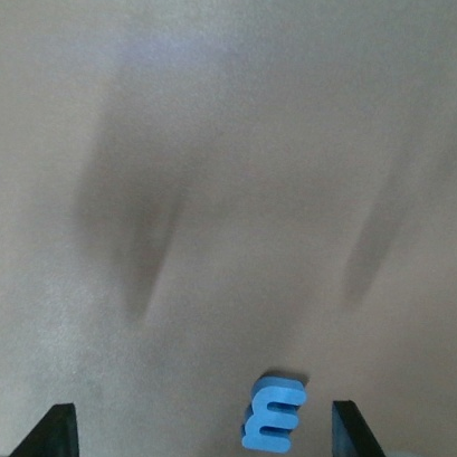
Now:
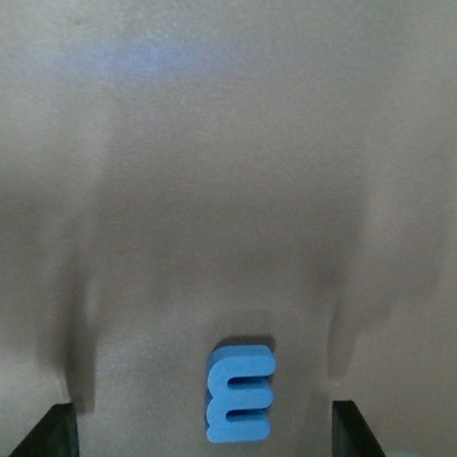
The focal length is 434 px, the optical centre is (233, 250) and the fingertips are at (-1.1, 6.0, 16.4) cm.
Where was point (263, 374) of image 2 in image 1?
[295, 404]
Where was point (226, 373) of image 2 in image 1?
[267, 398]
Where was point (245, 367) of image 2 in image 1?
[282, 395]
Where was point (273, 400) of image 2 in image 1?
[297, 424]
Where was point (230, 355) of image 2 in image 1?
[273, 385]
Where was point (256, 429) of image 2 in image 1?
[281, 443]
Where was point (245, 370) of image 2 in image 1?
[282, 398]
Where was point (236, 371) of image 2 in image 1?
[275, 397]
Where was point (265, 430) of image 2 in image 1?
[288, 445]
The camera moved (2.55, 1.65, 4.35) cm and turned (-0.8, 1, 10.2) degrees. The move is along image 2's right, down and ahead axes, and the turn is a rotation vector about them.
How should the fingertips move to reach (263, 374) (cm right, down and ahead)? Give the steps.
In image 1: (295, 404)
Lens distortion: small
Without the rotation = (295, 404) rotated by (0.8, -1, -10.2) degrees = (313, 384)
Shift in x = 313 − 263 = 50 px
Pixels from centre = 313 − 233 = 80 px
Depth = (focal length × move right − pixels from centre × move ahead) ÷ shift = (434 × 2.55 − 80 × 4.35) ÷ 50 = (1106.7 − 348) ÷ 50 = 758.7 ÷ 50 = 15.2 cm
Right of the camera = (x − centre x) × depth ÷ focal length = (263 − 233) × 15.2 ÷ 434 = 1.1 cm
Down from the camera = (y − centre y) × depth ÷ focal length = (374 − 250) × 15.2 ÷ 434 = 4.3 cm
Offset = (right, down, depth) − fingertips = (1.1, 4.3, 15.2) − (-1.1, 6.0, 16.4) = (2.2, -1.7, -1.2) cm
Would closing now pinch that exact spot? maybe
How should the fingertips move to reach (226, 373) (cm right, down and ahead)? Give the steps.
In image 1: (267, 398)
Lens distortion: small
Without the rotation = (267, 398) rotated by (0.8, -1, -10.2) degrees = (284, 383)
Shift in x = 284 − 226 = 58 px
Pixels from centre = 284 − 233 = 51 px
Depth = (focal length × move right − pixels from centre × move ahead) ÷ shift = (434 × 2.55 − 51 × 4.35) ÷ 58 = (1106.7 − 221.85) ÷ 58 = 884.85 ÷ 58 = 15.3 cm
Right of the camera = (x − centre x) × depth ÷ focal length = (226 − 233) × 15.3 ÷ 434 = -0.2 cm
Down from the camera = (y − centre y) × depth ÷ focal length = (373 − 250) × 15.3 ÷ 434 = 4.3 cm
Offset = (right, down, depth) − fingertips = (-0.2, 4.3, 15.3) − (-1.1, 6.0, 16.4) = (0.9, -1.7, -1.1) cm
Would closing now pinch that exact spot? maybe
